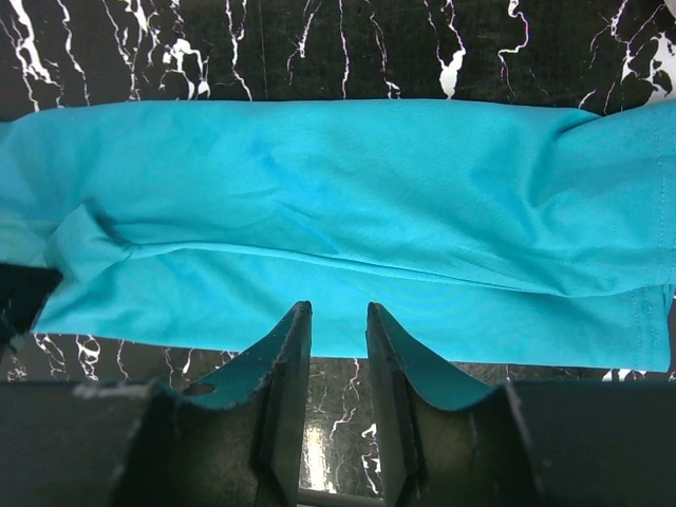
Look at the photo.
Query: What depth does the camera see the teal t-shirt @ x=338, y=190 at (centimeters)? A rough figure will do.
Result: 29
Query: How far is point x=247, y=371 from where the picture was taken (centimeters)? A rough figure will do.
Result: 9
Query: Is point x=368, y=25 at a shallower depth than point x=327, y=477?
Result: yes
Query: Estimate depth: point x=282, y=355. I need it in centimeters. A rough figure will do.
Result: 9
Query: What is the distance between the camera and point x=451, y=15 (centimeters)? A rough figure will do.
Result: 25
